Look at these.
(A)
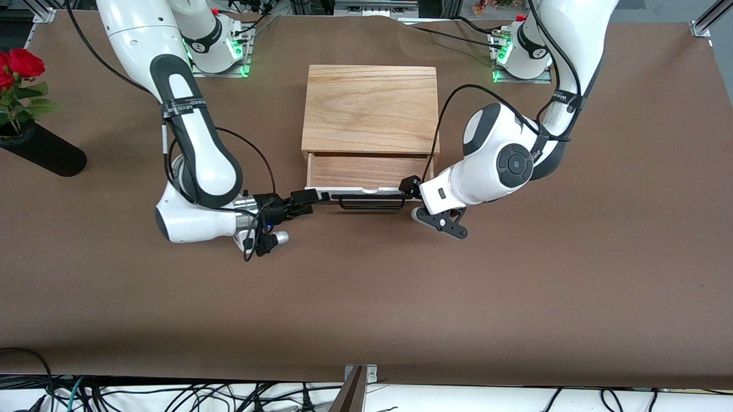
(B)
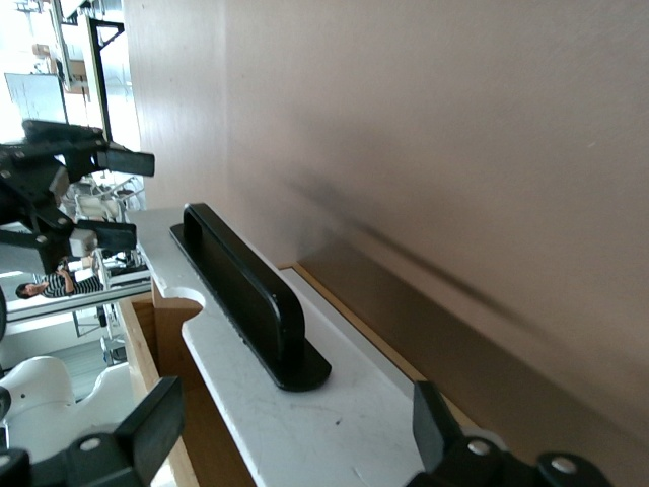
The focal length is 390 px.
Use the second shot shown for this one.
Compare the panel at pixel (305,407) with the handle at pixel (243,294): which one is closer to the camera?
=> The panel, by the look of it.
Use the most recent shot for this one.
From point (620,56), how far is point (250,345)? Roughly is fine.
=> approx 0.23 m
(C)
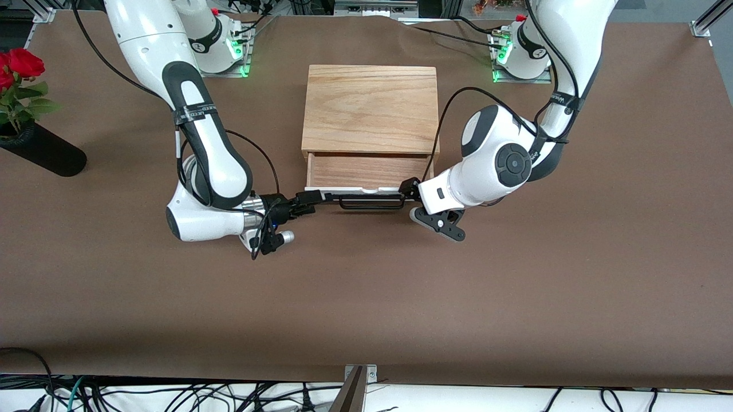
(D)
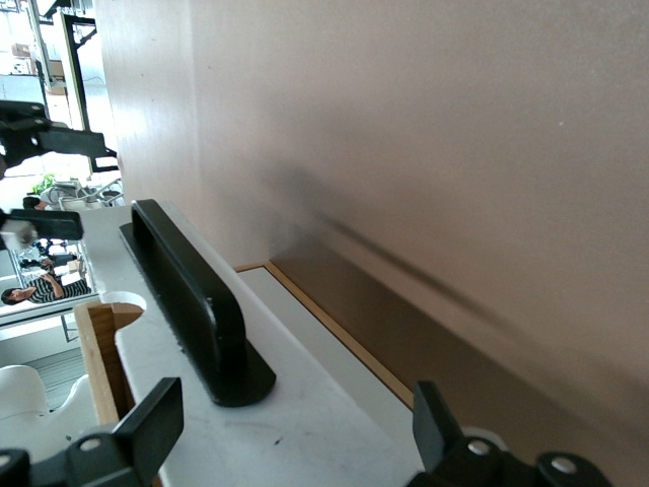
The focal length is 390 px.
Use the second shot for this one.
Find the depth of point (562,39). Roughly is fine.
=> Depth: 0.20 m.
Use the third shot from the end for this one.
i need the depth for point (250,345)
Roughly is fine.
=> That's 0.20 m.
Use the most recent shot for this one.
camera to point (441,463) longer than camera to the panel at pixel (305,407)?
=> No
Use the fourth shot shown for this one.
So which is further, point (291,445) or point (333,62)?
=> Point (333,62) is deeper.
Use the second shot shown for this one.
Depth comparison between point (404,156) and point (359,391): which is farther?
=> Point (404,156), I'd say.
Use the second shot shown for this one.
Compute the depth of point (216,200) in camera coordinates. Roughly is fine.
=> That's 0.71 m.
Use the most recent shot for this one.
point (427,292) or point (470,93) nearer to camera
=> point (470,93)
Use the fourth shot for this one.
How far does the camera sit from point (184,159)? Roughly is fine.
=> It's roughly 0.67 m from the lens.
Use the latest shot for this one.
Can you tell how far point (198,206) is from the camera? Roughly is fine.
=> The depth is 0.66 m.
